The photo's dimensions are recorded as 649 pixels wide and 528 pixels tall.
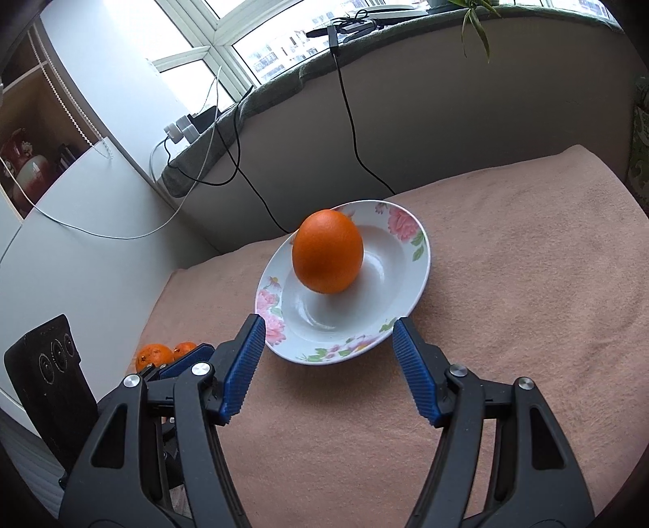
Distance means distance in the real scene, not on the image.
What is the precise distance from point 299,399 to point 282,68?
4.115ft

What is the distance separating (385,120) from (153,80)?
74.4 cm

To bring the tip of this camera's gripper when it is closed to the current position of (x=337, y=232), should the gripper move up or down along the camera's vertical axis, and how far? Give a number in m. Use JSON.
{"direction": "up", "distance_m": 0.057}

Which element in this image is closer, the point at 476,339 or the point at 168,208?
the point at 476,339

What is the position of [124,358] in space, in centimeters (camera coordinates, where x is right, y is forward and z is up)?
(-42.7, 36.6, -21.5)

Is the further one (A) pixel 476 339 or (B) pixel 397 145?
(B) pixel 397 145

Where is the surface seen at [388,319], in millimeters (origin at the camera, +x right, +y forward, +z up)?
(45, 176, -46)

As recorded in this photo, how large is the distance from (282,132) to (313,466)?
0.45m

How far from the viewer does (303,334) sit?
8.62 inches

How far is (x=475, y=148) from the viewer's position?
344 millimetres

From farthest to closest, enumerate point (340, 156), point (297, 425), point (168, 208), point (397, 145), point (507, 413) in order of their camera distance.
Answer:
1. point (168, 208)
2. point (340, 156)
3. point (397, 145)
4. point (297, 425)
5. point (507, 413)

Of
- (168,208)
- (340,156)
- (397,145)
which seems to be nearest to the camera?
(397,145)

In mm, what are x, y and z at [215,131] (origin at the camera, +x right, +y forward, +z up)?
(-207, 393, 235)

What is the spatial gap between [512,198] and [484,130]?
0.663ft

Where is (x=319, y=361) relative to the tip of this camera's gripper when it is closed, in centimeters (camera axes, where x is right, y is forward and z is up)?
(-0.7, 4.2, -4.0)

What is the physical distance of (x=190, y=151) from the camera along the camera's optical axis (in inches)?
16.93

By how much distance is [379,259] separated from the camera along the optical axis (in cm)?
24.0

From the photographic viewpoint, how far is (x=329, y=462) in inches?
5.48

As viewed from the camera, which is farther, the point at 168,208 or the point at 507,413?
the point at 168,208

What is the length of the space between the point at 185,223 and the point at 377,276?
578 mm

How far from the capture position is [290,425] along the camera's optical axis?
176 millimetres

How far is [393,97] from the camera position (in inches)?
12.33

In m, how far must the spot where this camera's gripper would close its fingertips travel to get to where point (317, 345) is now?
0.08

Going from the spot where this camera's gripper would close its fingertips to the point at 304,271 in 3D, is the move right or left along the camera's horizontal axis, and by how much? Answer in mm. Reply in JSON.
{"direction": "left", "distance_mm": 20}

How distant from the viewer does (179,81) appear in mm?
664

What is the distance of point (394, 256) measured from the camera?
224mm

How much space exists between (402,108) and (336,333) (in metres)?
0.33
